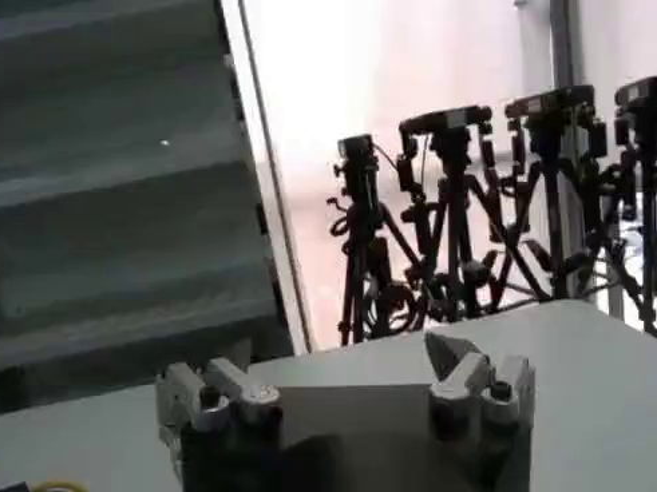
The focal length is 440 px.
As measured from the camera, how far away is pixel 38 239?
129.6cm

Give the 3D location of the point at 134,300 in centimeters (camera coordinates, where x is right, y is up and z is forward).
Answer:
(-54.3, -15.2, 121.5)

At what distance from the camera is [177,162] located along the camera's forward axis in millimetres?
1004

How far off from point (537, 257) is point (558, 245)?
10.7 cm

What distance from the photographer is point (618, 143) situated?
139.3 cm

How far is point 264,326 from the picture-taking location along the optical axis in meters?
1.357

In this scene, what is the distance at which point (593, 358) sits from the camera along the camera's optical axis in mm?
429

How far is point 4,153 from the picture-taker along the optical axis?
1278 mm

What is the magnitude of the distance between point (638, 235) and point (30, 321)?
177.8 cm

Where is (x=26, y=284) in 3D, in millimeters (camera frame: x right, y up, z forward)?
(-921, -116, 1312)

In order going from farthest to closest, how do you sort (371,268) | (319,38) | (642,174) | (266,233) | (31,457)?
1. (319,38)
2. (642,174)
3. (371,268)
4. (266,233)
5. (31,457)

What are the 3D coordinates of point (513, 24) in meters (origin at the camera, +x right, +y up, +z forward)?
(0.681, 0.816, 1.606)

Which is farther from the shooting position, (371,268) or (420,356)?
(371,268)

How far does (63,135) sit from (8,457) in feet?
3.621

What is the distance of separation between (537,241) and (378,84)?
771 mm

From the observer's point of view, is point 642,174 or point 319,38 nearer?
point 642,174

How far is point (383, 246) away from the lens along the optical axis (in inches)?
41.12

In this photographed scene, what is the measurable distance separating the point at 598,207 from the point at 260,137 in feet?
3.132

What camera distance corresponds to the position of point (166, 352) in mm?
1338

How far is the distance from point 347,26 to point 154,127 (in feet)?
2.489

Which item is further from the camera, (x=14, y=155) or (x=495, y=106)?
(x=495, y=106)

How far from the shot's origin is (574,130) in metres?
1.210

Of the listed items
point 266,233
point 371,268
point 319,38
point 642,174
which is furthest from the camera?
point 319,38
